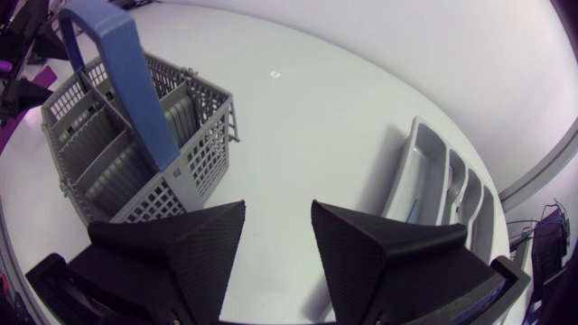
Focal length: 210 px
Would the point at 111,163 be more than 9 centimetres from the camera in this shot?
Yes.
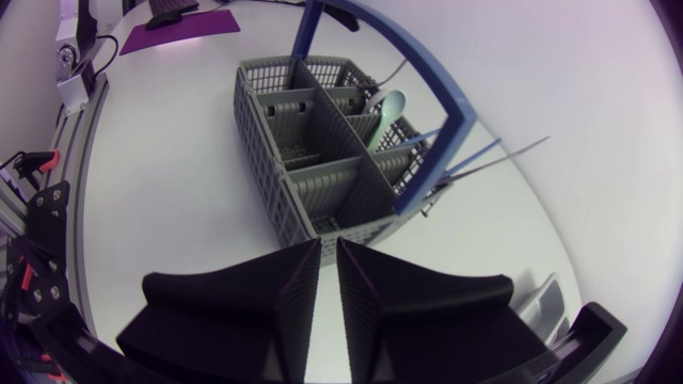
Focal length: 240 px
Would the point at 421,147 be more than 14 centimetres from the camera in this shot?
Yes.
